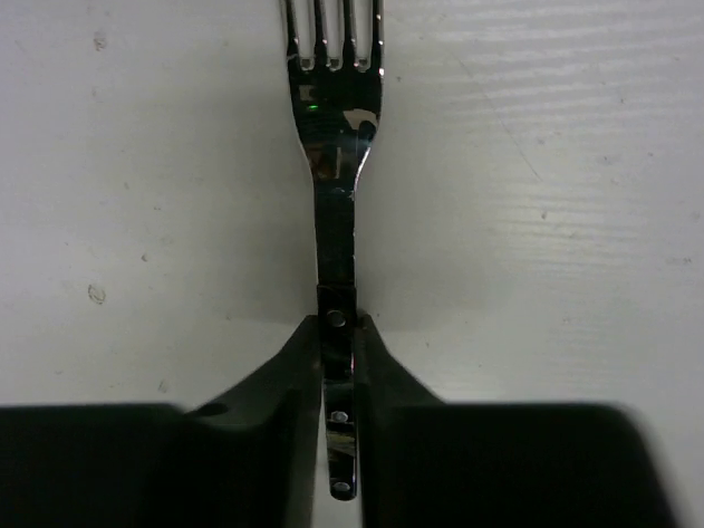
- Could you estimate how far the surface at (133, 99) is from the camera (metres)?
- 0.120 m
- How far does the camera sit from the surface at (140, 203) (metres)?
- 0.136 m
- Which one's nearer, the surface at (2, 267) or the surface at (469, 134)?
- the surface at (469, 134)
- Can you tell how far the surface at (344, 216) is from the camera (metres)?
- 0.123 m
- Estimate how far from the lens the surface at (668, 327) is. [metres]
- 0.145 m
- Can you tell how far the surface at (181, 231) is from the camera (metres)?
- 0.140 m
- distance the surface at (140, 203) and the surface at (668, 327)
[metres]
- 0.177 m
